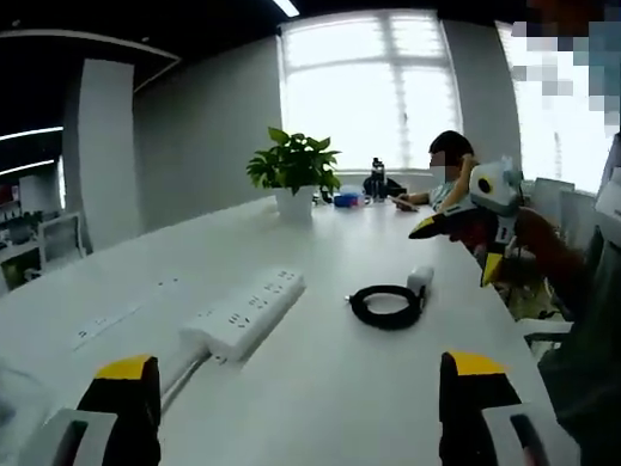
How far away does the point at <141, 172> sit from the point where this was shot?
about 118.1in
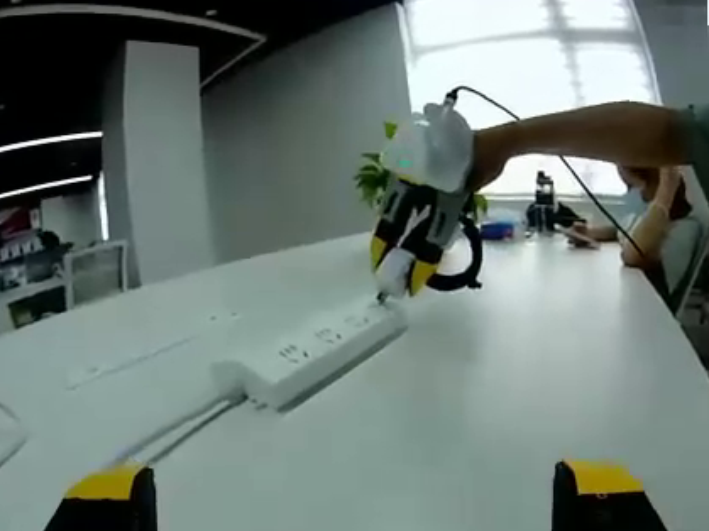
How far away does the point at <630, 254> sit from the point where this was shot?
about 24.5in
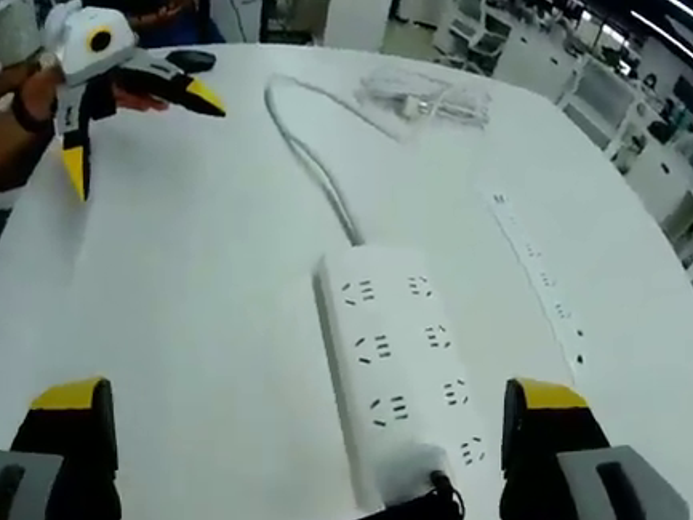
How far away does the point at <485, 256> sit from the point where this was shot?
about 13.9in
